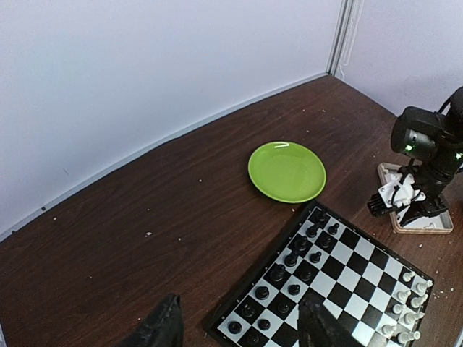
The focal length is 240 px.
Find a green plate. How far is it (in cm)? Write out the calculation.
Pixel: (286, 171)
Opposite edges: (249, 172), (325, 172)
Span in the image = 325 - 249 = 76 px
Actual span ≈ 14.9 cm
Distance = focal length × actual span / span in the image = 240 × 14.9 / 76 = 47.1 cm
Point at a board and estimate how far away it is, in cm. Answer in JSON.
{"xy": [356, 278], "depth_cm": 32.6}
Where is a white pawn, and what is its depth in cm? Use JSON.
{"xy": [407, 276], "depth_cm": 31.8}
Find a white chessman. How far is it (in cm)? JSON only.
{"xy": [410, 317], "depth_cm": 27.3}
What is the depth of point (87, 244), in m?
0.36
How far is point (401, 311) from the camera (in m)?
0.29
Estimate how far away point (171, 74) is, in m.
0.45
